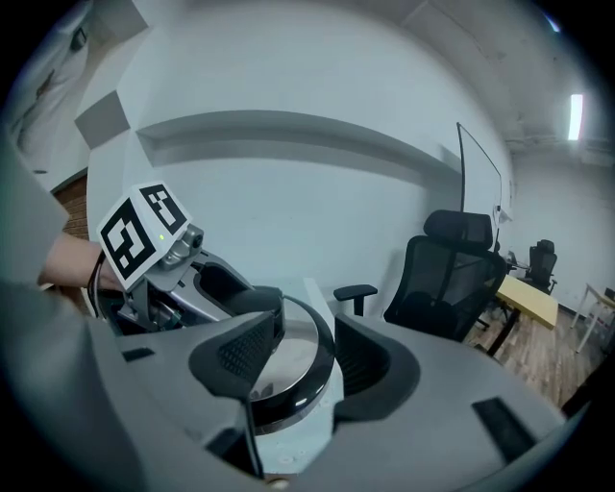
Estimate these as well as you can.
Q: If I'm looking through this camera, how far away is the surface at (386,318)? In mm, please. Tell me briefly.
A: The surface at (386,318) sits 758 mm from the camera.
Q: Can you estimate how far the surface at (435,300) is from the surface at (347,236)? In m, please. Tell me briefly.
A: A string stretched from the surface at (347,236) to the surface at (435,300) would measure 0.564 m.
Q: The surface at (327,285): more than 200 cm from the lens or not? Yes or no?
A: no
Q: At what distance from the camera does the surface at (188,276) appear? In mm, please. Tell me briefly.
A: Relative to the camera, the surface at (188,276) sits at a depth of 125 mm.
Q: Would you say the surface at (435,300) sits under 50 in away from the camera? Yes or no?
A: yes
